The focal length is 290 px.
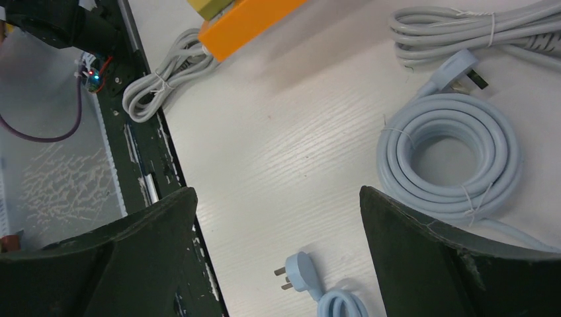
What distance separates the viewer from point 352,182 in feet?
0.96

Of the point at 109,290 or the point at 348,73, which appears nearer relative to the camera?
the point at 109,290

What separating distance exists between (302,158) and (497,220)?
0.605 feet

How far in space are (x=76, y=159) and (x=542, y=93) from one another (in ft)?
2.12

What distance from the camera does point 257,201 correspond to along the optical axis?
0.34m

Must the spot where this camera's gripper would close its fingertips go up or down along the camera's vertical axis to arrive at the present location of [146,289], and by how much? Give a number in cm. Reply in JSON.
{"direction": "down", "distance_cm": 2.7}

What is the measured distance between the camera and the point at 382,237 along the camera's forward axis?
0.12 meters

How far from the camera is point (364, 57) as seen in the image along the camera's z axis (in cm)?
30.1

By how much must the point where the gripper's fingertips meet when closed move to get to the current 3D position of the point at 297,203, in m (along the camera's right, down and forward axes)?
(0.022, 0.032, 0.168)

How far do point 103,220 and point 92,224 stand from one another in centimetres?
3.0

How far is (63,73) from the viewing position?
0.56 metres

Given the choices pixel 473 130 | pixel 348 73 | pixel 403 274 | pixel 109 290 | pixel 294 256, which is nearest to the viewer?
pixel 109 290

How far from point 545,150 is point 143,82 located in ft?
1.52

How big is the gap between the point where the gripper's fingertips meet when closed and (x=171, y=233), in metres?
0.06

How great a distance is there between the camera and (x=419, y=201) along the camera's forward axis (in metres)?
0.23

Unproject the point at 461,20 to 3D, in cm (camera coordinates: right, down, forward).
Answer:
(15.9, -12.2, 24.7)

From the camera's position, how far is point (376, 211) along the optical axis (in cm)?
12.3

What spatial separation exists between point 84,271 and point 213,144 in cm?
32.1

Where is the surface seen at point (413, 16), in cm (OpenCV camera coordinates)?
(12.7, -13.6, 26.9)

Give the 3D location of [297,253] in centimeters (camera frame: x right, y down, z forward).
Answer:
(1.9, 9.5, 29.0)

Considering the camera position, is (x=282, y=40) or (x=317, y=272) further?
(x=282, y=40)

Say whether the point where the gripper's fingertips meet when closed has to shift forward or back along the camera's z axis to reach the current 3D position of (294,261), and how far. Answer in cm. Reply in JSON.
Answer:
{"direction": "forward", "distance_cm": 13.2}

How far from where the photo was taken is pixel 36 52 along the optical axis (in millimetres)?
622

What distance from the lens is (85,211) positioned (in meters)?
0.48

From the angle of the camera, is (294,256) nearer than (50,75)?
Yes

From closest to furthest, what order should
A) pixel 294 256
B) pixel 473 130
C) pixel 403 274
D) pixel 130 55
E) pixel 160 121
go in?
1. pixel 403 274
2. pixel 473 130
3. pixel 294 256
4. pixel 160 121
5. pixel 130 55

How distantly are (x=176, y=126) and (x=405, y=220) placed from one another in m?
0.38
